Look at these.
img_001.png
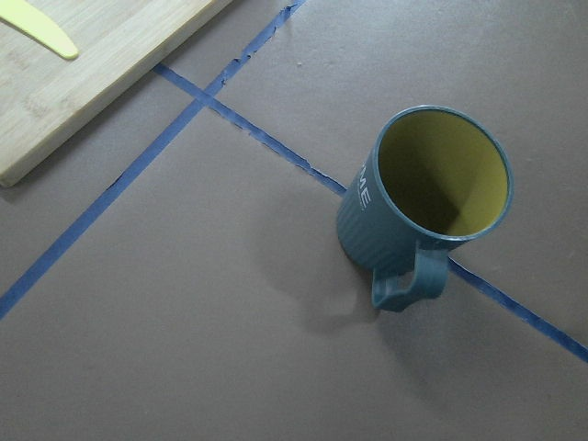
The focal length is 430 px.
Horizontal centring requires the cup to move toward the left.
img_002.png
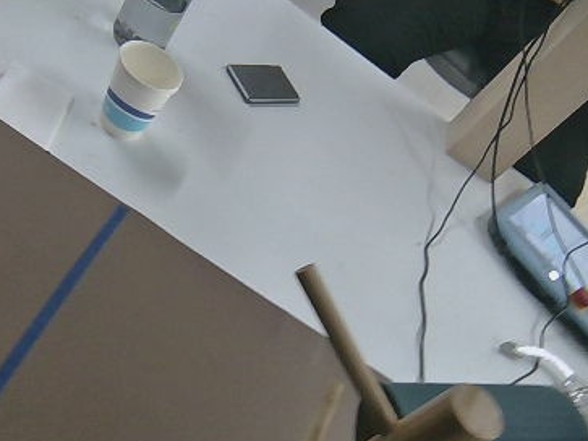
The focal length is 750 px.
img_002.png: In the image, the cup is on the left.
